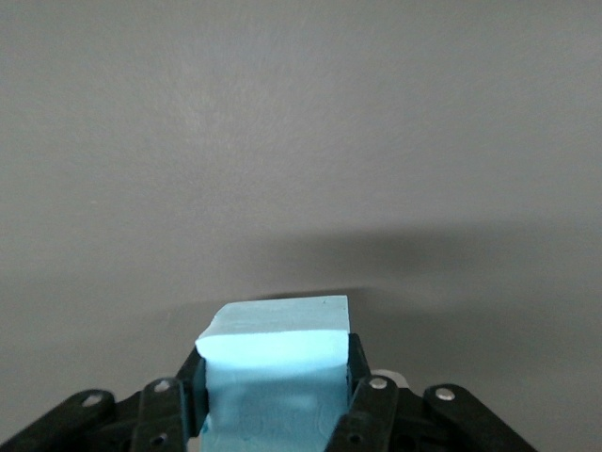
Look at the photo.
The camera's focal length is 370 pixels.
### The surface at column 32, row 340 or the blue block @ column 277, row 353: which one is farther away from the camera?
Of the surface at column 32, row 340 and the blue block @ column 277, row 353, the more remote from the camera is the surface at column 32, row 340.

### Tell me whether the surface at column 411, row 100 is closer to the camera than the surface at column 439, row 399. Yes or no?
no

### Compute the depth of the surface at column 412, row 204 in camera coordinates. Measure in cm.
The camera sees the surface at column 412, row 204 at a depth of 21.6 cm.

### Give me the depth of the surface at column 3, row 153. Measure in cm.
The image puts the surface at column 3, row 153 at a depth of 22.4 cm.

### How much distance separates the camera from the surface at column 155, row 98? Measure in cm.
From where the picture was taken, the surface at column 155, row 98 is about 21.6 cm away.

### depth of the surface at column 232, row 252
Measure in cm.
Measured from the camera, the surface at column 232, row 252 is 22.4 cm away.

